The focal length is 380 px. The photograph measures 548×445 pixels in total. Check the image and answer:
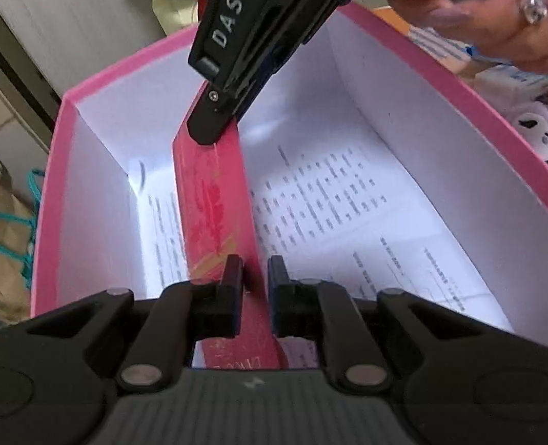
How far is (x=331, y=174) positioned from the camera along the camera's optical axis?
0.266 meters

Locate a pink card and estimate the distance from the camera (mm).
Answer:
(215, 213), 184 mm

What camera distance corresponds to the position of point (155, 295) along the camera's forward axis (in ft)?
0.810

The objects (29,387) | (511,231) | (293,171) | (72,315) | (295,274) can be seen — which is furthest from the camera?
(293,171)

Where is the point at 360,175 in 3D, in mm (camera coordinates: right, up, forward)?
(60, 31, 258)

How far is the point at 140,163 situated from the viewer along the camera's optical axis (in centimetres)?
29.9

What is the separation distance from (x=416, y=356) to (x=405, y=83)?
0.154 meters

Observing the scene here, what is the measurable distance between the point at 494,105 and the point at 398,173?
0.282ft

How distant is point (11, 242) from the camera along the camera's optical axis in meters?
0.791

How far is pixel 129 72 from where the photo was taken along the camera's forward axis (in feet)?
0.784

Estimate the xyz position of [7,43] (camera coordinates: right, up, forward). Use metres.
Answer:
(-0.640, 0.411, 0.681)

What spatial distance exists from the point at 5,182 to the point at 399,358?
117.5cm

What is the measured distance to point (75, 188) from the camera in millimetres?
211

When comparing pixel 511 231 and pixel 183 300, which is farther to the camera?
pixel 511 231

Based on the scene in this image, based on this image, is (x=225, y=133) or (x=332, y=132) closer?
(x=225, y=133)

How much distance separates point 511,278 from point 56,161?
255 millimetres

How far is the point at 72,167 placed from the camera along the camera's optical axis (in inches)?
8.46

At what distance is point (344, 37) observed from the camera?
227 millimetres
